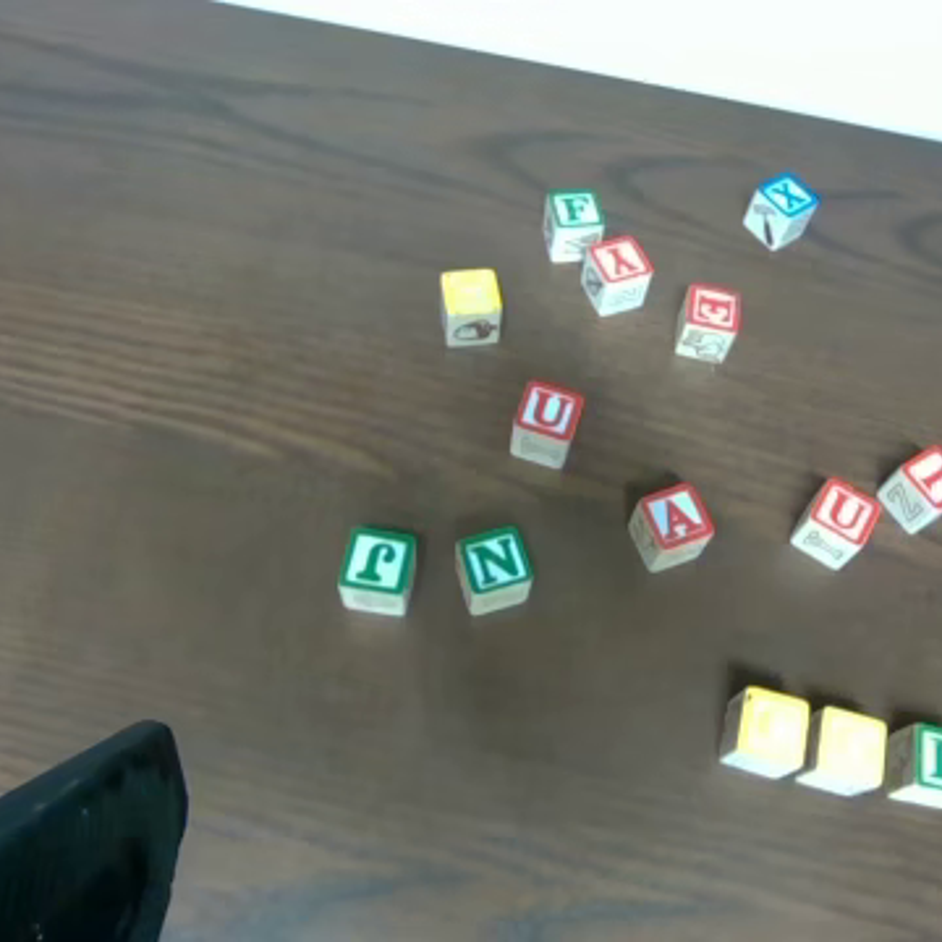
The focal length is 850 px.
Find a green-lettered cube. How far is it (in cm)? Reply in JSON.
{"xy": [493, 561], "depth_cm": 39.5}
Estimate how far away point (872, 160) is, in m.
0.608
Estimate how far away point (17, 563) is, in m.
0.396
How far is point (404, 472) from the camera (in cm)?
44.4
